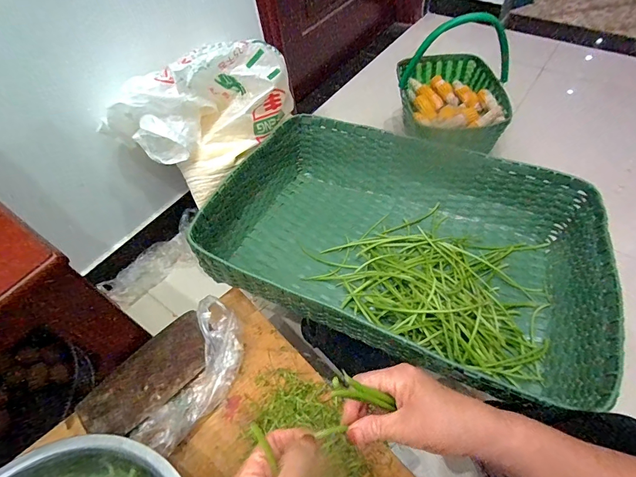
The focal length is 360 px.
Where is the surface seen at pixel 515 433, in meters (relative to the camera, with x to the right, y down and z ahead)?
(0.149, 0.146, 0.265)

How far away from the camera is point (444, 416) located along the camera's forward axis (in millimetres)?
279

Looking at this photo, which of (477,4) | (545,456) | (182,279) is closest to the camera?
(545,456)

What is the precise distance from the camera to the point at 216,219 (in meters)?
0.654

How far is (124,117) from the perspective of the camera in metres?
0.713

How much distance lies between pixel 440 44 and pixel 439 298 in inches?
51.57

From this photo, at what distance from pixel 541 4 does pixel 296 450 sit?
2.090 metres

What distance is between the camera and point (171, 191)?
99.2 cm

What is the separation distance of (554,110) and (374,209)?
1.183m

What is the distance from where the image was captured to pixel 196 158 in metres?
0.773

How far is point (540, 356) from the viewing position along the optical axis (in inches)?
22.46

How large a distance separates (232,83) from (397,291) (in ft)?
1.791

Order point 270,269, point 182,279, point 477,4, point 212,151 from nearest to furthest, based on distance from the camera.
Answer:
point 270,269
point 212,151
point 182,279
point 477,4

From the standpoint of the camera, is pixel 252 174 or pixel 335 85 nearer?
pixel 252 174

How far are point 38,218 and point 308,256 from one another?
21.80 inches

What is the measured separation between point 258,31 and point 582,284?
92.3 cm

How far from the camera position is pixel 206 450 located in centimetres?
49.6

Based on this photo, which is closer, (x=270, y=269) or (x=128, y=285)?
(x=270, y=269)

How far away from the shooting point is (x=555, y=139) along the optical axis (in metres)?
1.532

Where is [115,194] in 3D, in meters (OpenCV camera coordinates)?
(-0.486, -0.106, 0.883)

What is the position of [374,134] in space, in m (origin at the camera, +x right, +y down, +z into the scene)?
(0.125, -0.229, 0.783)

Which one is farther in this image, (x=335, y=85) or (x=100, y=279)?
(x=335, y=85)

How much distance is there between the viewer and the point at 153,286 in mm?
959
